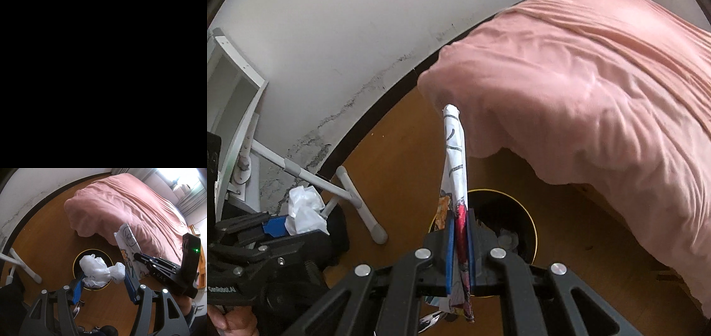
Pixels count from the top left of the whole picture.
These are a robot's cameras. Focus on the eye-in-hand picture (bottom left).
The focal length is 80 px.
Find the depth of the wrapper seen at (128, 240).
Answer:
That's 20.4 cm.
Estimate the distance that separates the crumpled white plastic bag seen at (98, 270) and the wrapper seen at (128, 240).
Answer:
It's about 14.0 cm.
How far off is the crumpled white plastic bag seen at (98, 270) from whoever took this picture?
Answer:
Depth: 9.6 cm.
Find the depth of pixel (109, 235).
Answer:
It's 44.4 cm away.
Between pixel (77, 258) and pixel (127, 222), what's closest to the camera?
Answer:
pixel (127, 222)
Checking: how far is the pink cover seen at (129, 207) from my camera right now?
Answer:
The pink cover seen at (129, 207) sits about 46.6 cm away.
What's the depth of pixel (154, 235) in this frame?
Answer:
That's 46.4 cm.
